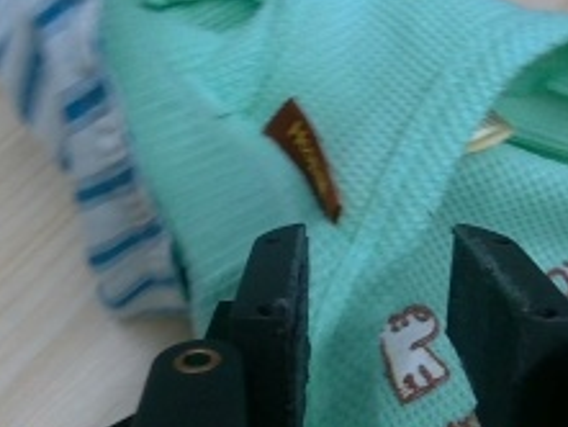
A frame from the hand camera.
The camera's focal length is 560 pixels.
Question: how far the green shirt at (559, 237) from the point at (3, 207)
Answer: About 16.2 cm

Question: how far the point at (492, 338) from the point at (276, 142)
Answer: About 7.4 cm

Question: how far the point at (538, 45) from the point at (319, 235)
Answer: About 6.2 cm

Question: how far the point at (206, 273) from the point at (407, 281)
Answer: About 5.7 cm

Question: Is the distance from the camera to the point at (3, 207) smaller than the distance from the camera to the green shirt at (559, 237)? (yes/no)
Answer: No

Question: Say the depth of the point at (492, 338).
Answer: About 7.8 cm

